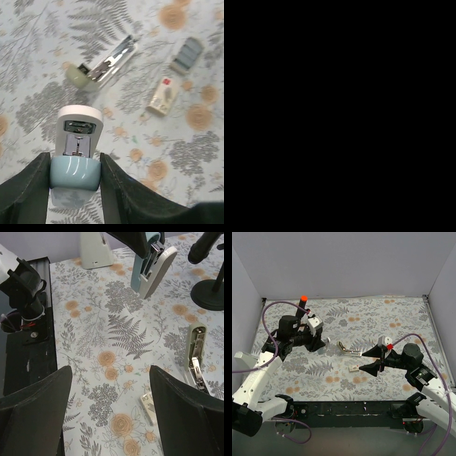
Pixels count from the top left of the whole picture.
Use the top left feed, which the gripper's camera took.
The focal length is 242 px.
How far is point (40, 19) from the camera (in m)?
0.389
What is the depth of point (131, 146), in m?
0.363
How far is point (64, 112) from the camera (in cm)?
14.6
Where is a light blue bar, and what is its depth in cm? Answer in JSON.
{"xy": [75, 172], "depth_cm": 12.3}
